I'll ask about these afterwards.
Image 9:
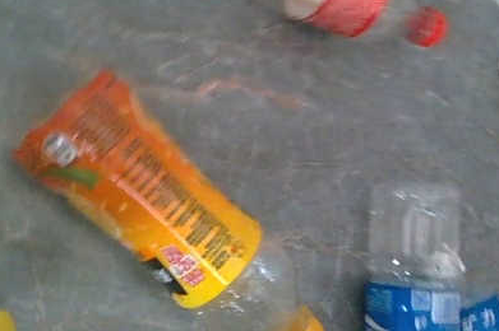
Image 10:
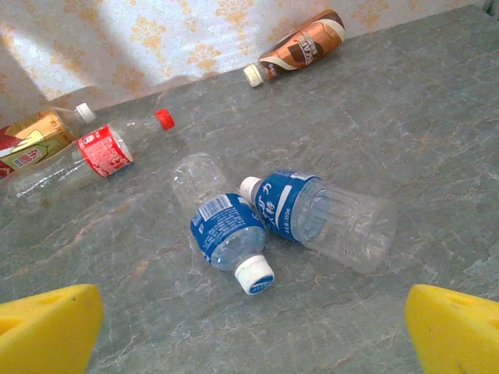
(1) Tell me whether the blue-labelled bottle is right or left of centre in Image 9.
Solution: Right
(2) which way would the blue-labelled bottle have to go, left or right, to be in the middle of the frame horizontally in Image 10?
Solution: Left
